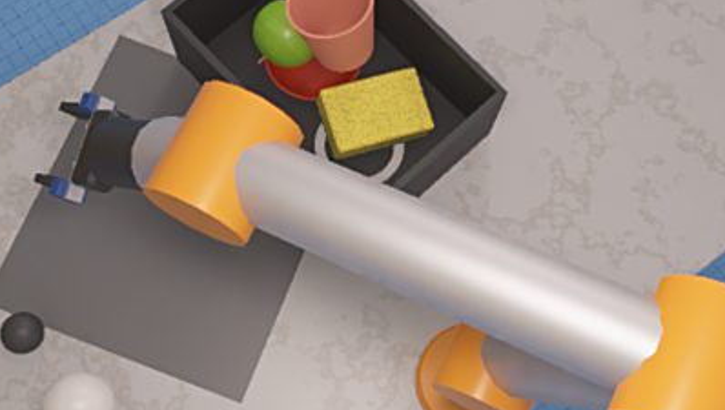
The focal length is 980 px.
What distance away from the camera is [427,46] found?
1046mm

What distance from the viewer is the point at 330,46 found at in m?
0.97

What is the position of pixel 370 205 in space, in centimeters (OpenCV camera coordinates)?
(0.6, 0.0, 66.0)

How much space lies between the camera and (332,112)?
1019mm

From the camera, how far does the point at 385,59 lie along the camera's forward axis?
1119mm

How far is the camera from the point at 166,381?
1016 millimetres

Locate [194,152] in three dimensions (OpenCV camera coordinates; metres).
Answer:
(-0.118, -0.037, 0.697)

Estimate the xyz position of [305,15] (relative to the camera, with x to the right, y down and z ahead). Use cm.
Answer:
(-5.9, -19.5, 101.1)

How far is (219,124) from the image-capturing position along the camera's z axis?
70.1 cm

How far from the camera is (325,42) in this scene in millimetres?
962

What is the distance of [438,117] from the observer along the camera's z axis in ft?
3.61

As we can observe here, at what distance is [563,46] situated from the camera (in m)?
1.14
